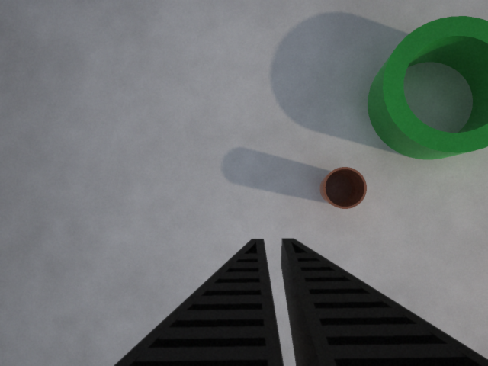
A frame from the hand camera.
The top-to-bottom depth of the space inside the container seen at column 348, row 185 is 43 mm.
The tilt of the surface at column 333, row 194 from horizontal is 0°.
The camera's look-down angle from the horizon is 81°.
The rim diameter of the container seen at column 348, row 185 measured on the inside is 30 mm.
